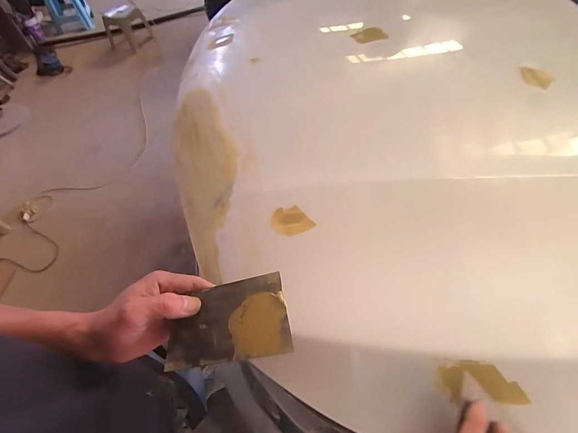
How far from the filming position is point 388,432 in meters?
0.398

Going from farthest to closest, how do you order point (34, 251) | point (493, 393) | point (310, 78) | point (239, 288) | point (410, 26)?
point (34, 251) > point (410, 26) > point (310, 78) > point (493, 393) > point (239, 288)

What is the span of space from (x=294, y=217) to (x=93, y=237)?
6.750ft

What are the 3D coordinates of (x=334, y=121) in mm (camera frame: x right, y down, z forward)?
(120, -250, 879)

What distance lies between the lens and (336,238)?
0.552m

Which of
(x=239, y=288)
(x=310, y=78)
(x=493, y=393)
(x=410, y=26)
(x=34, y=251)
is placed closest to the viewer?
(x=239, y=288)

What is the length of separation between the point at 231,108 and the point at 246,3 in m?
0.445

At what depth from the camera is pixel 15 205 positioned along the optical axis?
2202 mm

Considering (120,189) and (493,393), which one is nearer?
(493,393)

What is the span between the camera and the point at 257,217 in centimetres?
54.9

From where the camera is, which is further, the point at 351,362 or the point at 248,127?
the point at 248,127

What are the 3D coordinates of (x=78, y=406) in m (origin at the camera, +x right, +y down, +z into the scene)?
(-0.189, 0.170, 0.300)

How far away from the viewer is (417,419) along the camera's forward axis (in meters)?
0.393

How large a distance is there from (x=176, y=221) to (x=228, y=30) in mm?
1469

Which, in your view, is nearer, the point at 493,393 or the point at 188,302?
the point at 188,302

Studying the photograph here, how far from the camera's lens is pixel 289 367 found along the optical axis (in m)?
0.454

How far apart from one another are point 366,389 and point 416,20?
3.447ft

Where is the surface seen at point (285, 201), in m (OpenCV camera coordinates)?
(-0.006, -0.024, 0.551)

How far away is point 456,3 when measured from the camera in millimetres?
923

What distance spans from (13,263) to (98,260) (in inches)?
19.21

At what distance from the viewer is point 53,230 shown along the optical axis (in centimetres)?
215.2

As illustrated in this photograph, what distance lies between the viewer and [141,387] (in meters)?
0.414

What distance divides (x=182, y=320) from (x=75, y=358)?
0.390 ft
